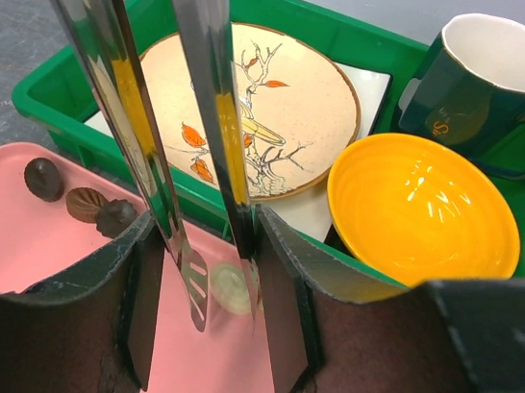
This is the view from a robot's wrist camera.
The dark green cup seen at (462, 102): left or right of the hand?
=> Right
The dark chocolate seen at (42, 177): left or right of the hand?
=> Left
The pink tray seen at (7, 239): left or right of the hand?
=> Left
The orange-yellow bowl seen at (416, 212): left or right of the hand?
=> Right
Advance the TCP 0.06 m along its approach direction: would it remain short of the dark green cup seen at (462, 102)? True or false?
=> True
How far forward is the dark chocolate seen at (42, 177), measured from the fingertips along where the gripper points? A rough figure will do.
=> 4 in
